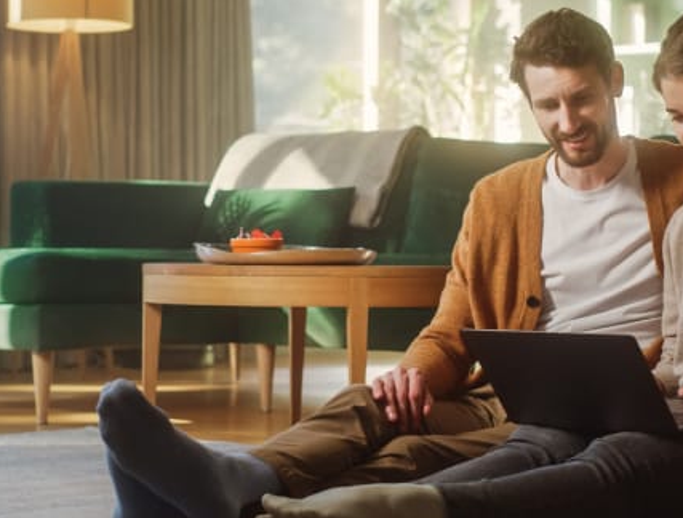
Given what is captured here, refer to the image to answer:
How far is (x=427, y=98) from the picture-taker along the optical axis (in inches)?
317

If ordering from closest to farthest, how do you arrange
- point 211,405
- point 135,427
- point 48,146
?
point 135,427
point 211,405
point 48,146

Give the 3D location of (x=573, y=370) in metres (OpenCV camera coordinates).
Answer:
(0.31, 0.15, 2.34)

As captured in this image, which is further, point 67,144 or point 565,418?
point 67,144

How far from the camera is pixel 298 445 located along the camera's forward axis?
2398 mm

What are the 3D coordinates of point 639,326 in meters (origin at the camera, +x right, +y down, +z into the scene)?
(0.44, 0.10, 2.61)

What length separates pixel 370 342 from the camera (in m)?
4.45

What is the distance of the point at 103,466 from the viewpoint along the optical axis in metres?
3.42

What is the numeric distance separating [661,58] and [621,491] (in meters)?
0.60

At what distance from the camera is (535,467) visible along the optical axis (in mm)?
2393

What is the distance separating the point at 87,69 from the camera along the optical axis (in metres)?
6.76

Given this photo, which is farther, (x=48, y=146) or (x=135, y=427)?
(x=48, y=146)

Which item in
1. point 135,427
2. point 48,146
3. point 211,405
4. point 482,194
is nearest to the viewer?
point 135,427

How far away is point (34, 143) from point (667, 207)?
14.2 ft

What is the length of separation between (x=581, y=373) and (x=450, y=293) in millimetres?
468

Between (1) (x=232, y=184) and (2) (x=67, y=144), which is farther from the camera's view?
(2) (x=67, y=144)

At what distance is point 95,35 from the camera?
680 cm

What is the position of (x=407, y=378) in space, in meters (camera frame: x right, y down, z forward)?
(0.09, 0.17, 2.57)

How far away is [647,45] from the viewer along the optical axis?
786cm

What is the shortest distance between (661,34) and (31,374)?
3530 millimetres

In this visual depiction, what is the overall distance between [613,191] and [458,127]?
5.46 meters

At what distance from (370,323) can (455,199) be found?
28.2 inches

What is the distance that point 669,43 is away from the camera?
245 centimetres
